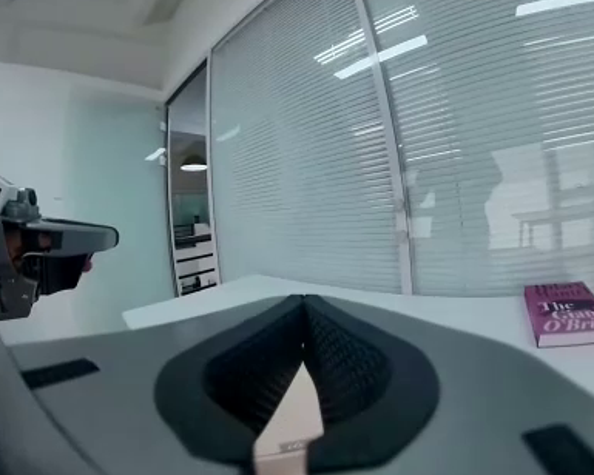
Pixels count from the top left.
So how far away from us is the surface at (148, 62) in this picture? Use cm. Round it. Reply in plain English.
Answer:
In camera coordinates, the surface at (148, 62) has a depth of 171 cm.
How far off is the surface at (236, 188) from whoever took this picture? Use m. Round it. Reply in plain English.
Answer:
The distance between the lens and the surface at (236, 188) is 1.20 m.
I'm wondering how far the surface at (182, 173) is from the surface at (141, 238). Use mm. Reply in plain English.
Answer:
The distance of the surface at (141, 238) from the surface at (182, 173) is about 686 mm.
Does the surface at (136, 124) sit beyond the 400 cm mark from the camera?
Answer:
no
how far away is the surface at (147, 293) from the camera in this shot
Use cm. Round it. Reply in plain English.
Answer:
The camera is separated from the surface at (147, 293) by 188 cm.
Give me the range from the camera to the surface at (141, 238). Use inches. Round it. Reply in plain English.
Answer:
The camera is separated from the surface at (141, 238) by 72 in.
